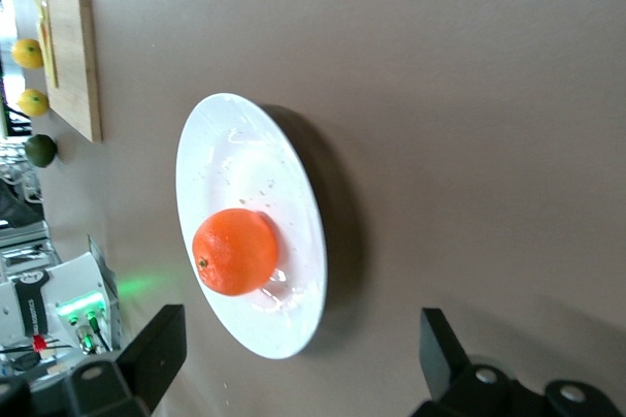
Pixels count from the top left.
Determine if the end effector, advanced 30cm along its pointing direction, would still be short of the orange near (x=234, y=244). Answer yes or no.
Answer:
No
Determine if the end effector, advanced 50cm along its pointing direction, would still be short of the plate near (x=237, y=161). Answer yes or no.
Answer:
No
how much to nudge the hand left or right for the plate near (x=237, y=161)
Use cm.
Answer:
7.4 to the left
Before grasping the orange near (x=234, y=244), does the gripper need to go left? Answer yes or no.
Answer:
Yes
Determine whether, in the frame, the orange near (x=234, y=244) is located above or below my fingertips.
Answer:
Above
